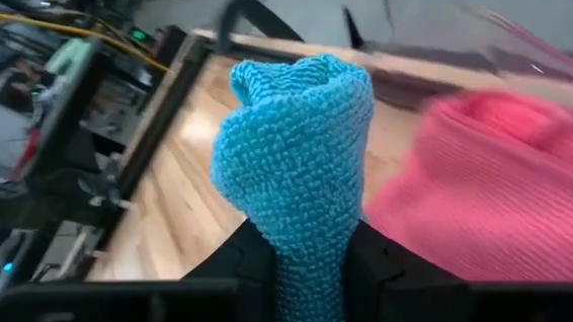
1. Need depth of the spot at pixel (265, 124) from the camera. Answer in cm. A rough figure will do.
7cm.
2. How far is the spot at pixel (313, 146) away from the spot at pixel (561, 189) in cm? A rough figure will do.
15cm.
3. Work out whether the spot at pixel (76, 209) or the spot at pixel (490, 192) is the more distant one.
The spot at pixel (76, 209).
4. Where along the depth axis is the spot at pixel (289, 130), counting from the camera in cm? A rough figure will do.
7cm.
5. ok so the spot at pixel (235, 15) and the spot at pixel (561, 189), which one is further away from the camera in this shot
The spot at pixel (235, 15).
6. Is the spot at pixel (313, 146) less than 10cm out from the lens? True or false?
True.
7. Based on this photo, what's the distance between the spot at pixel (235, 15) and the spot at pixel (289, 130) in cm? A rough figure will do.
47cm.
